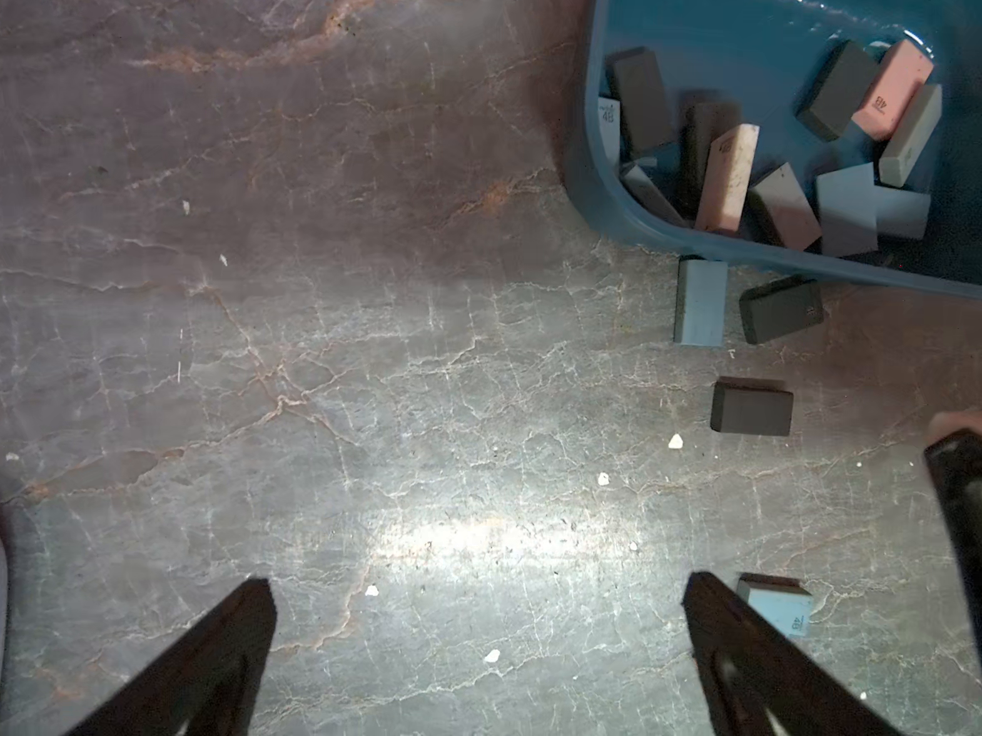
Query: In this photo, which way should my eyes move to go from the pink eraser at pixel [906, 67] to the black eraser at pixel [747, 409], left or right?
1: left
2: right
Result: 1
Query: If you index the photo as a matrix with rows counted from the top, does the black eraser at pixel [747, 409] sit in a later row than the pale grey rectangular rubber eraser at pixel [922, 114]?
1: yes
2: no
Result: 1
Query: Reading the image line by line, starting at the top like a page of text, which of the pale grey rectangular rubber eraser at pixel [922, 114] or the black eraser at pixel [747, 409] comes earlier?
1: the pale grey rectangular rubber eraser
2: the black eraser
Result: 1
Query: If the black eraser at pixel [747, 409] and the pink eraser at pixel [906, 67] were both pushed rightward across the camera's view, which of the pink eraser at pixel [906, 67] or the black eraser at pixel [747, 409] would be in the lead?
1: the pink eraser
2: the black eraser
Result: 1
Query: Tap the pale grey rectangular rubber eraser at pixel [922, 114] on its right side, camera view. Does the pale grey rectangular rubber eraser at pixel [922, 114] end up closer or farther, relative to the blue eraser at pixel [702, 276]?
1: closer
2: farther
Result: 1
